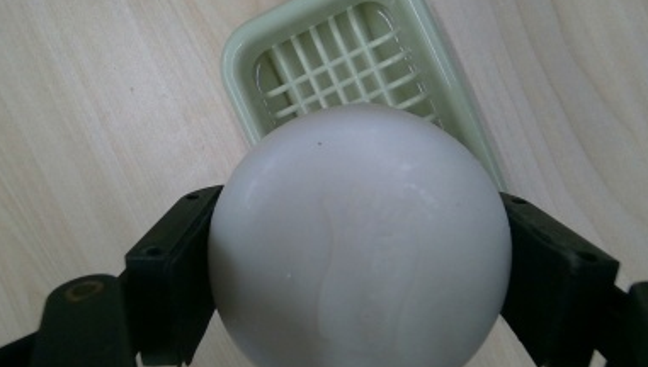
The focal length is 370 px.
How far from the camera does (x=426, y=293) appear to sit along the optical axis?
0.220 feet

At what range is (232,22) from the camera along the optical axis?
6.91 inches

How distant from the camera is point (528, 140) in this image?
0.176m

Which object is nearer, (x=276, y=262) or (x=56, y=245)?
(x=276, y=262)

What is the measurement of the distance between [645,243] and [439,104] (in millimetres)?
123

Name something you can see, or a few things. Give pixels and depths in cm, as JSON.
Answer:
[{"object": "tray", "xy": [245, 55], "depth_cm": 14.6}, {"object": "smooth white ball", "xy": [358, 243], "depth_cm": 6.6}]

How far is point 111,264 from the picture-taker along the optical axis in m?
0.190

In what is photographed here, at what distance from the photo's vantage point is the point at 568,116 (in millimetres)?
174

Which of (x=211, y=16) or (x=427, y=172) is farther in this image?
(x=211, y=16)

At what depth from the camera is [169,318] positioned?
6.6 centimetres

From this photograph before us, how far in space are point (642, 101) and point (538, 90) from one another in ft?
0.150

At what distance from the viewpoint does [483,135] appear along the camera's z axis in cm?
14.6

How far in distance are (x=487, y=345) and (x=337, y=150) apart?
0.557 ft

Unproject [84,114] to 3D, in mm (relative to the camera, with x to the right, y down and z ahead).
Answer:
(-122, -35, 183)

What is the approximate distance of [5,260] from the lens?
19.2 centimetres

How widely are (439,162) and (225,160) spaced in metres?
0.134

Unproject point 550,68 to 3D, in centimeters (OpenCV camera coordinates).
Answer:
(10.4, -5.3, 17.1)
